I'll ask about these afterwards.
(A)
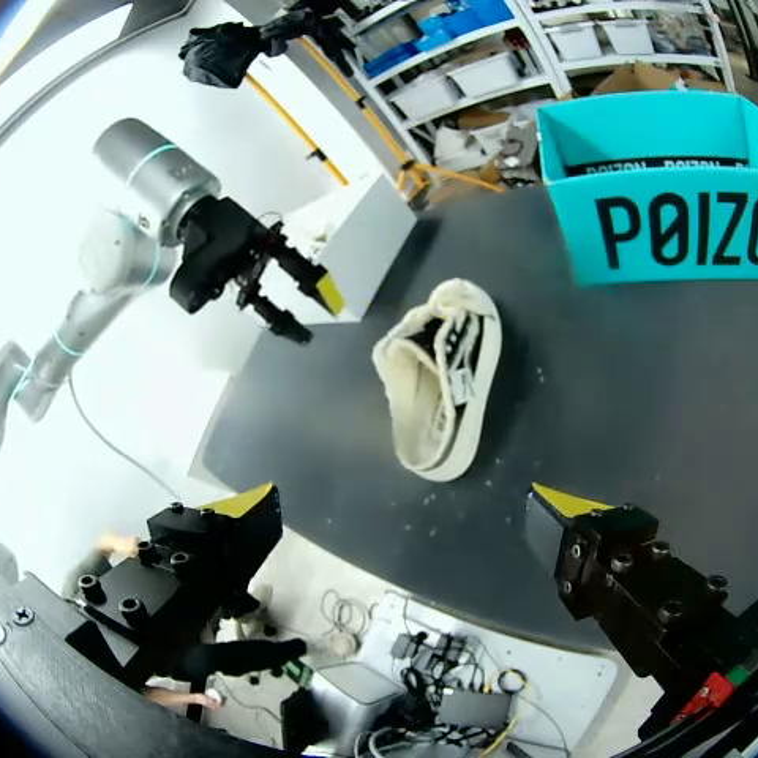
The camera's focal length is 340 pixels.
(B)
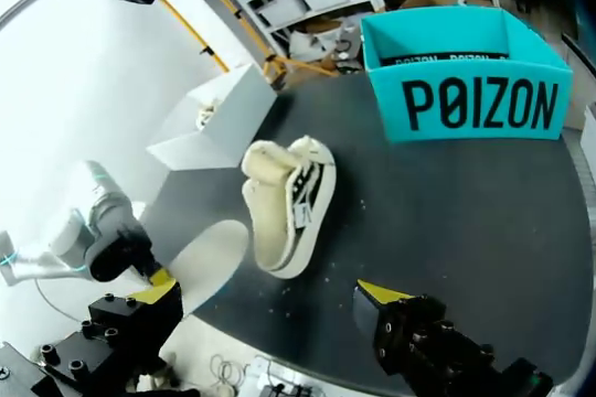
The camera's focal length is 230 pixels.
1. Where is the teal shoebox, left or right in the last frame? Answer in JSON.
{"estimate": "right"}
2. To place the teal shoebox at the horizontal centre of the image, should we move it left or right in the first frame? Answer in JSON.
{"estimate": "left"}
